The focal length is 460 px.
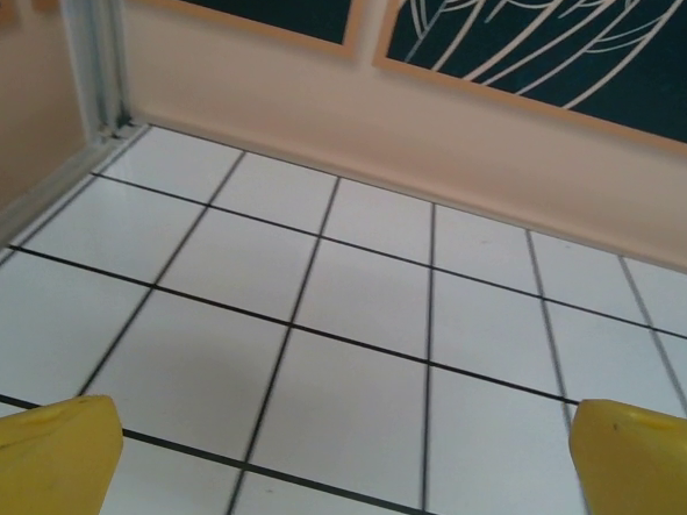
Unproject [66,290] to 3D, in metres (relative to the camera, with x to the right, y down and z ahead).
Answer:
(-0.186, 0.022, 0.305)

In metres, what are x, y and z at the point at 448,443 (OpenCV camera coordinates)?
(0.064, 0.114, 0.282)

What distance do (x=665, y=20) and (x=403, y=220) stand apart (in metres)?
0.270

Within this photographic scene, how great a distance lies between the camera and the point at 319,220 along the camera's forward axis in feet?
1.358

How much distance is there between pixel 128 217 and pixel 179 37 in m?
0.201

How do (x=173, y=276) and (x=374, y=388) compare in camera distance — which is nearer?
(x=374, y=388)

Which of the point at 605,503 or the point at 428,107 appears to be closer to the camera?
the point at 605,503

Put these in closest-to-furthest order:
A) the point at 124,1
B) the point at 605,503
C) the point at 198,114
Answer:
the point at 605,503 < the point at 124,1 < the point at 198,114

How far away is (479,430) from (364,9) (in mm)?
358

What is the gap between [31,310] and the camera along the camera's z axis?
28.8cm

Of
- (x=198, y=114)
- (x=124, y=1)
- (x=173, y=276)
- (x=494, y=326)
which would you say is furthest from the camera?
(x=198, y=114)

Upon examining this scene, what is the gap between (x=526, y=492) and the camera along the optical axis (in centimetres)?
27.0

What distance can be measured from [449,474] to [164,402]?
17.0 cm

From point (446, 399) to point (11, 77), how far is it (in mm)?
415

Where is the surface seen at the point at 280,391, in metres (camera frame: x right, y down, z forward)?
(-0.039, 0.083, 0.285)

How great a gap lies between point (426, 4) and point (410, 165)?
0.509 ft

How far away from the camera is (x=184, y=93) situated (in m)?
0.480

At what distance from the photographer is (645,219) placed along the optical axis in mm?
481

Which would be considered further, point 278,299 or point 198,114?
point 198,114

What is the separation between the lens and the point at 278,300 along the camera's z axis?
0.337m

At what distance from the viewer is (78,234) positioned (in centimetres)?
34.3

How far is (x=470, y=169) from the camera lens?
0.482m

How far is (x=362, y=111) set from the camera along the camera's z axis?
0.463m
